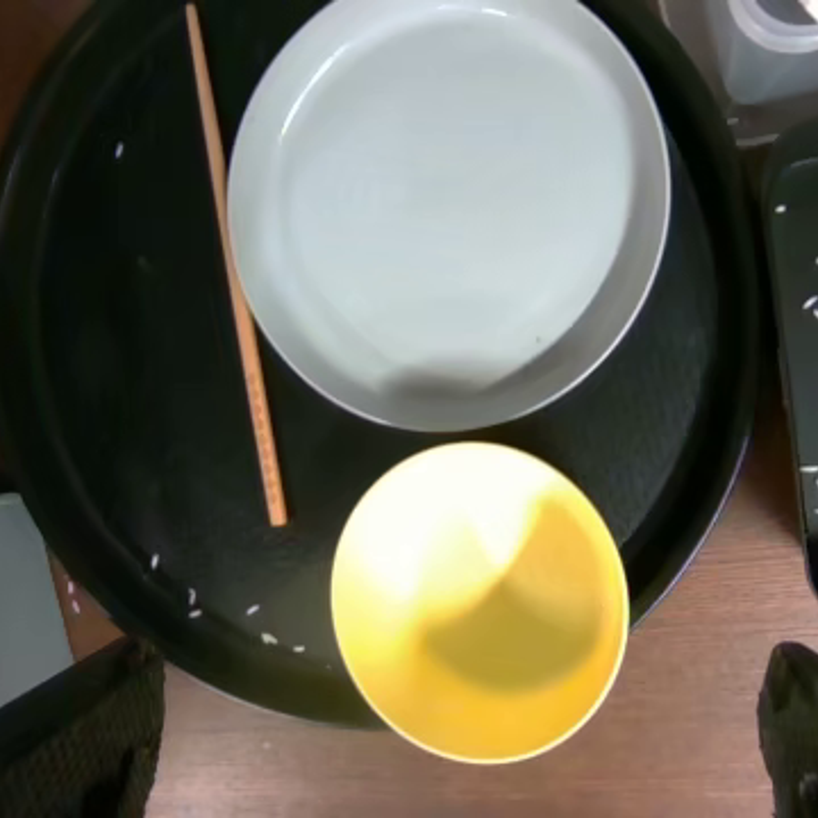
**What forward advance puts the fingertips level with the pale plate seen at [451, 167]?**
The pale plate seen at [451, 167] is 26.1 centimetres ahead.

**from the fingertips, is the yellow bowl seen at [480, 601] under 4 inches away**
Nope.

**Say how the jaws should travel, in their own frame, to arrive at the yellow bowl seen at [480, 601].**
The hand-frame displacement from the fingertips to the yellow bowl seen at [480, 601] is 0.9 centimetres right, 14.0 centimetres down and 18.7 centimetres forward.

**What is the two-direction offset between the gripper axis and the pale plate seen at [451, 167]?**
In the gripper frame, pointing the fingers straight at the pale plate seen at [451, 167] calls for a shift of 0.4 centimetres left and 3.3 centimetres up.

